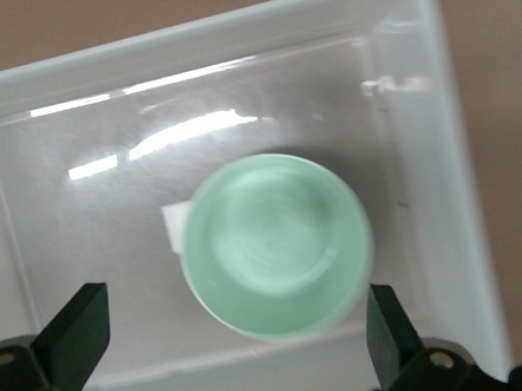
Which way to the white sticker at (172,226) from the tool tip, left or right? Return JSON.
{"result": "left"}
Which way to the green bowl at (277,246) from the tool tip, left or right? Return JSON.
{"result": "right"}
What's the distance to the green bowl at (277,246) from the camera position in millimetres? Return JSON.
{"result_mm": 342}
